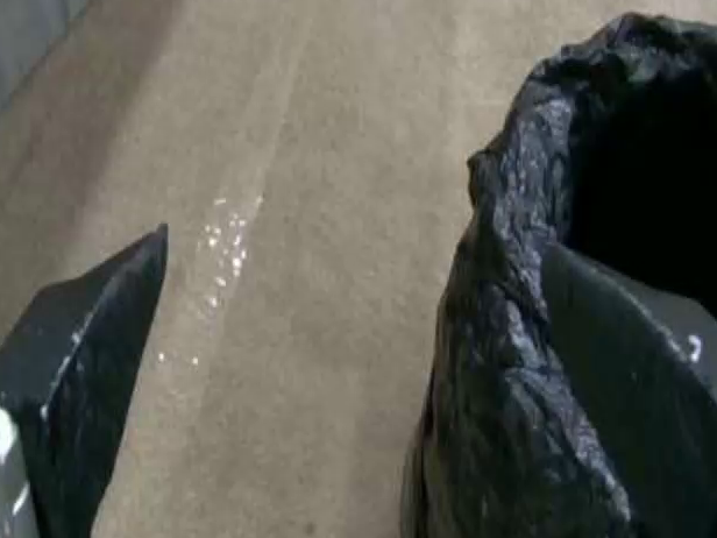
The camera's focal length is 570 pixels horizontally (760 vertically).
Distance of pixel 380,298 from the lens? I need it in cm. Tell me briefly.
Pixel 380,298 sits about 50.7 cm away.

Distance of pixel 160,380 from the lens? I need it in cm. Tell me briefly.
Pixel 160,380 sits about 44.1 cm away.

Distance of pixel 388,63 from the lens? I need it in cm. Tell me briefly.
Pixel 388,63 sits about 64.5 cm away.

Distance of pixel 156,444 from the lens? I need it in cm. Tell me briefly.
Pixel 156,444 sits about 41.8 cm away.

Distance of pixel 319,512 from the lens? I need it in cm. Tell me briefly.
Pixel 319,512 sits about 41.7 cm away.

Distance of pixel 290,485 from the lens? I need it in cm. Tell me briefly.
Pixel 290,485 sits about 42.2 cm away.

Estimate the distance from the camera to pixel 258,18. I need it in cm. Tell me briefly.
Pixel 258,18 sits about 64.5 cm away.

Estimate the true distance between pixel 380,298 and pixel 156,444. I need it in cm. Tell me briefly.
Approximately 20.8 cm.

